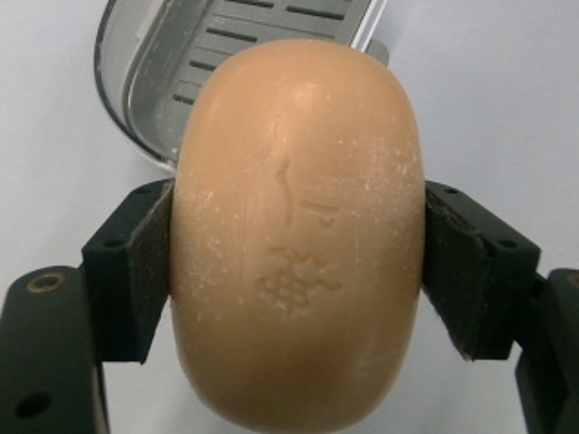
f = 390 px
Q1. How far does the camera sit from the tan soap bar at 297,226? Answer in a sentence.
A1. The distance from the camera to the tan soap bar at 297,226 is 7.9 centimetres.

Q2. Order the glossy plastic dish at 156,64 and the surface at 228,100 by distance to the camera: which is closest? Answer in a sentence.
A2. Of the glossy plastic dish at 156,64 and the surface at 228,100, the camera is closer to the surface at 228,100.

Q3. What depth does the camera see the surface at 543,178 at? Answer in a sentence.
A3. The distance from the camera to the surface at 543,178 is 18.7 centimetres.

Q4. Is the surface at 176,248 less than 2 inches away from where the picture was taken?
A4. No

